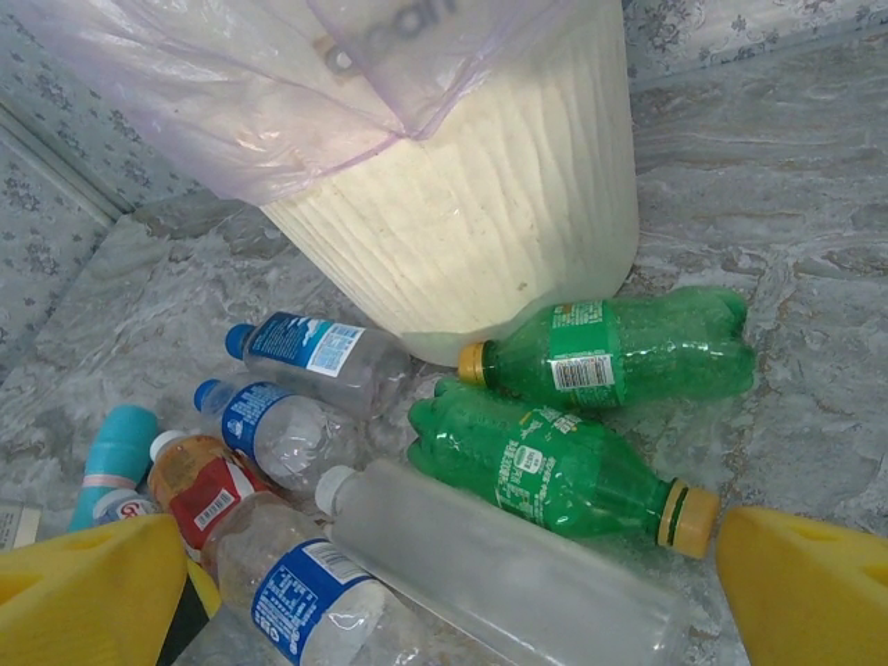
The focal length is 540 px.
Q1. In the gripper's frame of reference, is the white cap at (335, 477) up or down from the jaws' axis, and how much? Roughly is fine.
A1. The up/down move of the end effector in its own frame that lines it up with the white cap at (335, 477) is 6 inches down.

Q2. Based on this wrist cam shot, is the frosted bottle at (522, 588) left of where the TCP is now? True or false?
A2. False

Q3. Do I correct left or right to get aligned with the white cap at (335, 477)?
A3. In the photo, the white cap at (335, 477) is found to the left of the gripper.

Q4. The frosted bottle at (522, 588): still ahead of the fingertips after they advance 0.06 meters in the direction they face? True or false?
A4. True

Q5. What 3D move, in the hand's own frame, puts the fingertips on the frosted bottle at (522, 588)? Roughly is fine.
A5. In the gripper's frame, the offset from the fingertips to the frosted bottle at (522, 588) is 1 inch right, 5 inches down and 4 inches forward.

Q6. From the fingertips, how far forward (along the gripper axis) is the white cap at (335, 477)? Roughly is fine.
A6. Along the gripper's pointing direction, the white cap at (335, 477) lies ahead of the fingertips by 7 inches.

